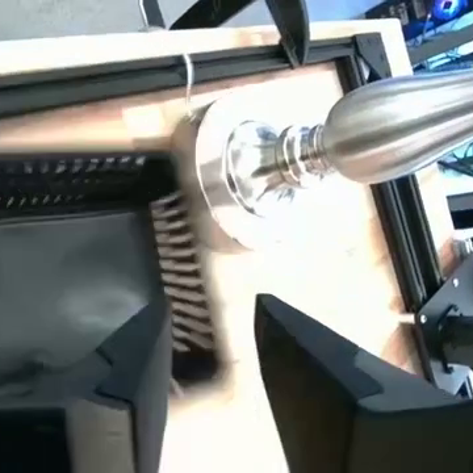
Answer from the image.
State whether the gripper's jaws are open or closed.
Open
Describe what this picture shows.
A robot gripper's two dark jaws are over a light wooden surface with a black slatted basket and a shiny silver metal object with a round base.
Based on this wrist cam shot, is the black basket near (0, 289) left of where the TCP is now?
Yes
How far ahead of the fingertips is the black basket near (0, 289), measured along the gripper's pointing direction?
4.6 in
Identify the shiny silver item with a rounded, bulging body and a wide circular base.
It is a metal object that looks like a turned stand or holder, such as a candlestick.
